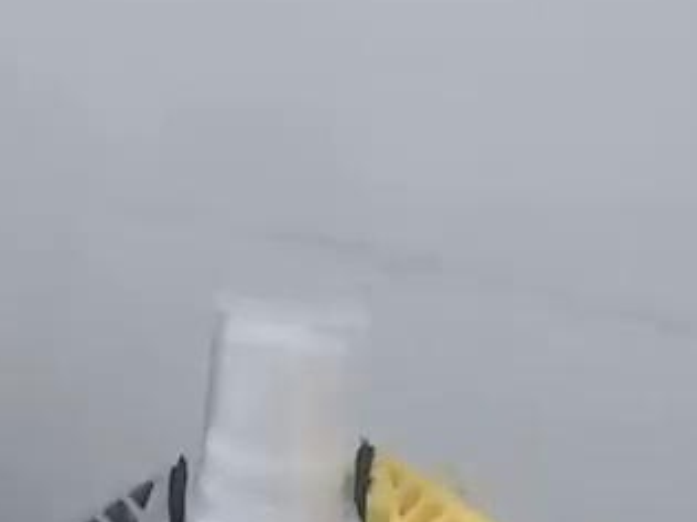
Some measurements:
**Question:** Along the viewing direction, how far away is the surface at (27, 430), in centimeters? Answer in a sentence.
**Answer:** The range from the camera to the surface at (27, 430) is 104.4 cm.

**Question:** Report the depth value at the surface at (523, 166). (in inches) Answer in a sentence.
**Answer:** The depth of the surface at (523, 166) is 27.5 in.

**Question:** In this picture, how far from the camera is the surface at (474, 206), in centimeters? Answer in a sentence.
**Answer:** The surface at (474, 206) is at a depth of 72.6 cm.

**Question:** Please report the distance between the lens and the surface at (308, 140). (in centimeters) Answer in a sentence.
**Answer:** From where the picture was taken, the surface at (308, 140) is about 80.5 cm away.

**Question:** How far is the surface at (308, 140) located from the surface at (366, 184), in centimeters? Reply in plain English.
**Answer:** Straight-line distance, the surface at (308, 140) to the surface at (366, 184): 6.5 cm.

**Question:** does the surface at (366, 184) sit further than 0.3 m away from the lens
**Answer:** Yes

